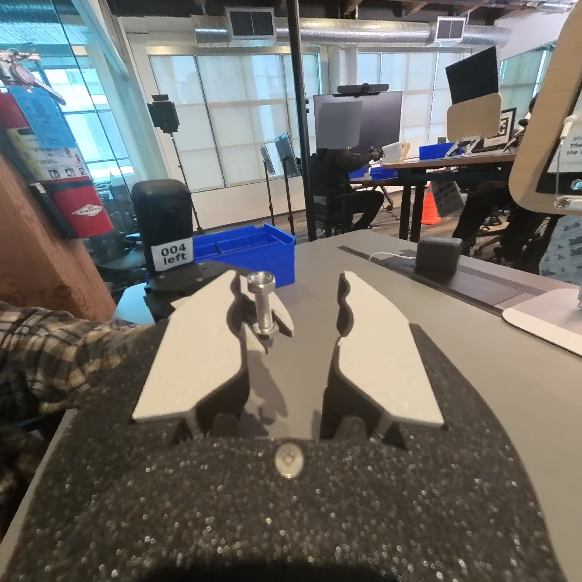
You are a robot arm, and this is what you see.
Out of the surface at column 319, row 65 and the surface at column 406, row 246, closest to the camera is the surface at column 406, row 246.
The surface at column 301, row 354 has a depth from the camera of 0.338 meters.
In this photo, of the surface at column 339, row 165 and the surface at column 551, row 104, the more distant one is the surface at column 339, row 165.
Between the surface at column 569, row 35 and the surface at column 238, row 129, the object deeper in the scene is the surface at column 238, row 129.
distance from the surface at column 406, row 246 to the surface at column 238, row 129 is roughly 4.971 meters
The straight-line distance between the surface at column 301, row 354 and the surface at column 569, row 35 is 0.476 meters.
